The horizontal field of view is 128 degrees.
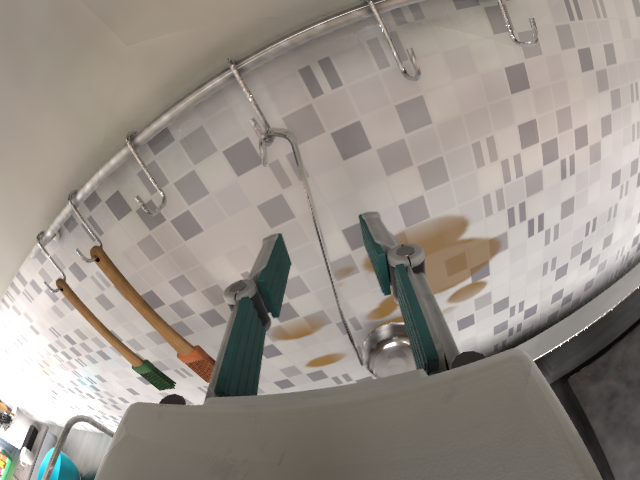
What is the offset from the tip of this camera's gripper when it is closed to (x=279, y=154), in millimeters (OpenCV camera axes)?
(-37, -81, 64)

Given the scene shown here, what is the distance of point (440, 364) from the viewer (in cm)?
7.2

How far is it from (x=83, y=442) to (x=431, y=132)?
1.546 m

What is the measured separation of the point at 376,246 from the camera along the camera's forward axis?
13.7 cm

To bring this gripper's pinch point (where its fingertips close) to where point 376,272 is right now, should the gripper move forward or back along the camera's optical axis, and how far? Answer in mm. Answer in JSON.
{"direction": "back", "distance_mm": 22}

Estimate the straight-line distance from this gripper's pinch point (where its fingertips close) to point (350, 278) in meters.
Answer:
0.146

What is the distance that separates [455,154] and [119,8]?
345mm

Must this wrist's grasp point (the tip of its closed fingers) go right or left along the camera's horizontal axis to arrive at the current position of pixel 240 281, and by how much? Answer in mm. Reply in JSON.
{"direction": "left", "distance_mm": 42}

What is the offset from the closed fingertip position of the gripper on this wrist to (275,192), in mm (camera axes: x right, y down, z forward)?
(-43, -51, 83)

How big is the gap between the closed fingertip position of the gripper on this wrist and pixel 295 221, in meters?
0.105

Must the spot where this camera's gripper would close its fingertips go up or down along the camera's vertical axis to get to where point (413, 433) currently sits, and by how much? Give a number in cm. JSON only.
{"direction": "down", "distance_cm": 2.4}

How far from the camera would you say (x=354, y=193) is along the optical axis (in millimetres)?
258

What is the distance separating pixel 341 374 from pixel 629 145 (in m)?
0.572

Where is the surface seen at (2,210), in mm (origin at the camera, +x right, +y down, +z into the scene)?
(-484, -45, 239)

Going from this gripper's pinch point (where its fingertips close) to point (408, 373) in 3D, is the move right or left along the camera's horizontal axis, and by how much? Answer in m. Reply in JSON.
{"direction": "right", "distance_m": 0.017}

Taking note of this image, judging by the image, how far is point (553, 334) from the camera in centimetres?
33.1

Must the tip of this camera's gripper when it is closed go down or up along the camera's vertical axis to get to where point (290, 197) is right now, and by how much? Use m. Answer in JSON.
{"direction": "up", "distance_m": 0.046}

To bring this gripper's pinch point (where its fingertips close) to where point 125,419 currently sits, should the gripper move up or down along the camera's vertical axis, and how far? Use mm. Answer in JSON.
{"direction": "down", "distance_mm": 36}

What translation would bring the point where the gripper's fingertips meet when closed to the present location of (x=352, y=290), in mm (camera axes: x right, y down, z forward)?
(34, 50, 148)

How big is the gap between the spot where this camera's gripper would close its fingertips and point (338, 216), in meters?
0.103
